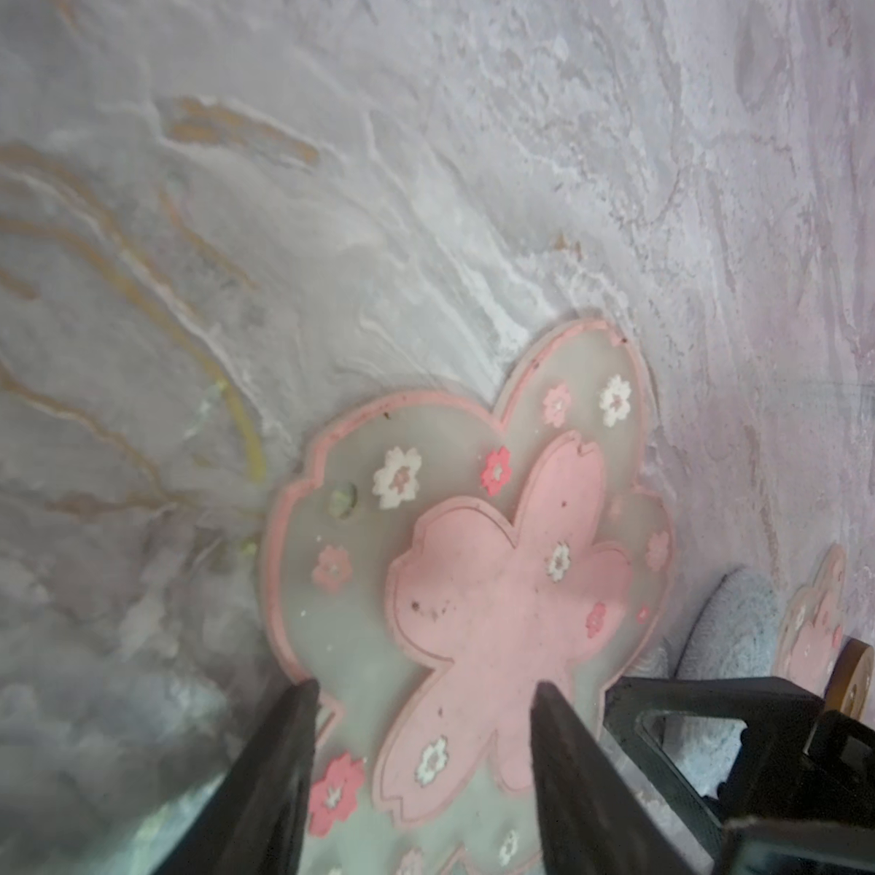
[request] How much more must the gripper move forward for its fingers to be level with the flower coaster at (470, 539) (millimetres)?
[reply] 32 mm.
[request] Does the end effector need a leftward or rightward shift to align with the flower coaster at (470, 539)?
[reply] Right.
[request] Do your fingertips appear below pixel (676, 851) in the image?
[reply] No.
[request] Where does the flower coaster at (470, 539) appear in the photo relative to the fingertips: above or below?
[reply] Above.
